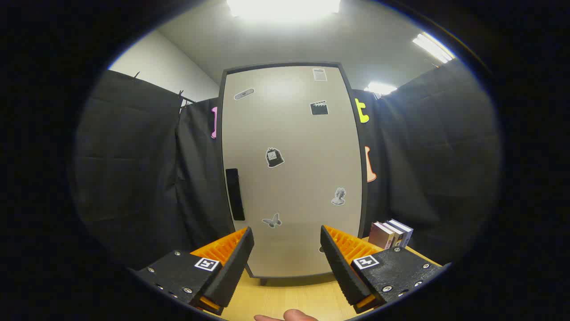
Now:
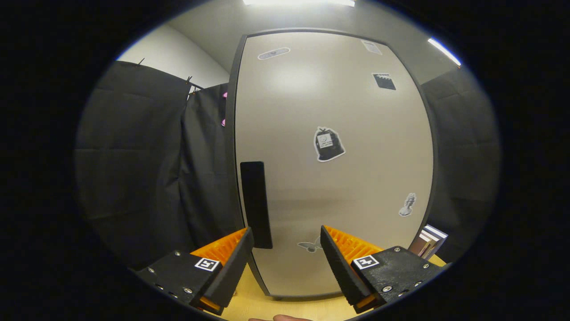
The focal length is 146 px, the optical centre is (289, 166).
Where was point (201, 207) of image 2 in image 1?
[196, 208]
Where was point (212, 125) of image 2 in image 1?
[203, 137]
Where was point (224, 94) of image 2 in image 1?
[213, 109]
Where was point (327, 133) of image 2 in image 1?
[273, 151]
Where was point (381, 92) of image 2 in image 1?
[315, 118]
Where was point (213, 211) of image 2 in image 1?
[206, 212]
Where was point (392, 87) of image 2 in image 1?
[325, 112]
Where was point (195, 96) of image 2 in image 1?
[186, 110]
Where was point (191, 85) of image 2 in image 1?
[183, 99]
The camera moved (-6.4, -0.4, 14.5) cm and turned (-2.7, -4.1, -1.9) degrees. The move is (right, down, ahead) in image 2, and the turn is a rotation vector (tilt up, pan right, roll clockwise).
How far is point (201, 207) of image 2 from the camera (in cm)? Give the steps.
In image 1: (196, 208)
Lens distortion: too large to triangulate
Estimated depth ≈ 70.4 cm
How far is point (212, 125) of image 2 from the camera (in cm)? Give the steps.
In image 1: (203, 137)
Lens distortion: too large to triangulate
Estimated depth ≈ 83.7 cm
